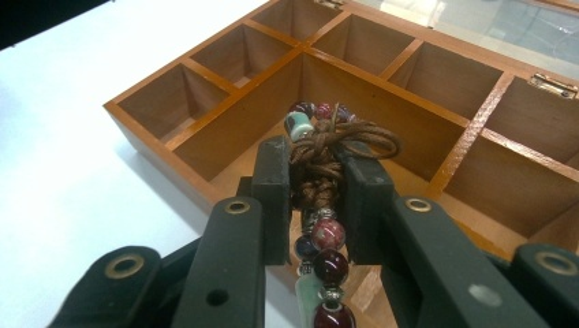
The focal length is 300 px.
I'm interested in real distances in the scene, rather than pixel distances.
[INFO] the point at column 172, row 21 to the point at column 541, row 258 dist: 15.4 inches.
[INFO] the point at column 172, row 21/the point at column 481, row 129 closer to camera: The point at column 481, row 129.
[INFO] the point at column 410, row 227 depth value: 2.6 inches.
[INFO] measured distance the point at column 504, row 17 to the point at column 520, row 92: 8.4 inches.
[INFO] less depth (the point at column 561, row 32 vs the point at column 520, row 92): The point at column 520, row 92.
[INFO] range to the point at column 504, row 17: 13.3 inches.
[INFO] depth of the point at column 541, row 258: 2.3 inches.
